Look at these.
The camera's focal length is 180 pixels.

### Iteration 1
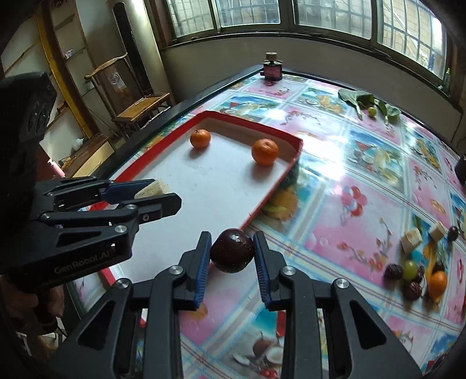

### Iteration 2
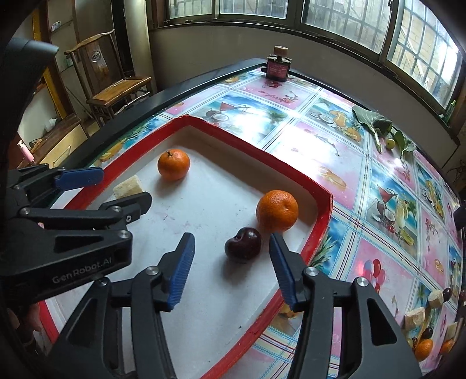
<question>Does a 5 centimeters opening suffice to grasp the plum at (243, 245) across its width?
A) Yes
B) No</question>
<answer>A) Yes</answer>
